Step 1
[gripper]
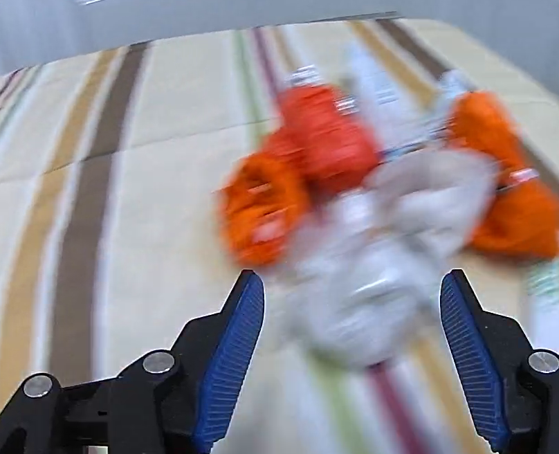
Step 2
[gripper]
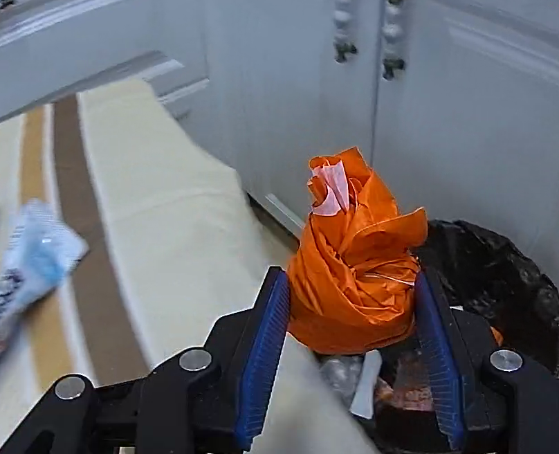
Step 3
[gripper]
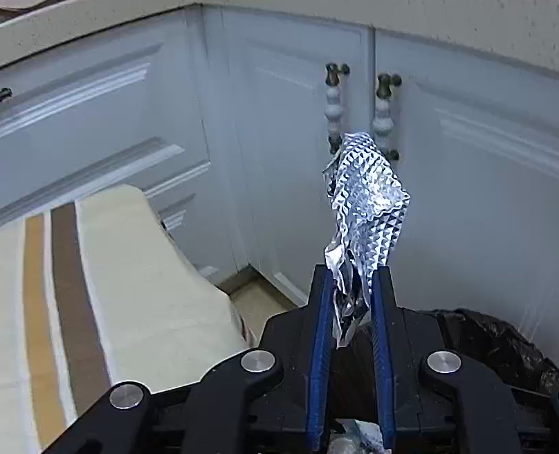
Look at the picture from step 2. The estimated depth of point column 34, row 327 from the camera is 19.9 cm.
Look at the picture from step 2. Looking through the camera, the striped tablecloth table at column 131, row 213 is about 25.6 cm away.
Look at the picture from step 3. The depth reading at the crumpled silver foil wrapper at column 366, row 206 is 13.7 cm.
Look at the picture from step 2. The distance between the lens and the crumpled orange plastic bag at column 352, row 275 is 11.6 cm.
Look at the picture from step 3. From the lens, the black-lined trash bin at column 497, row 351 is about 41.2 cm away.
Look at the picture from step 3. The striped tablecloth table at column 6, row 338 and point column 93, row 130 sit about 47.8 cm from each other.
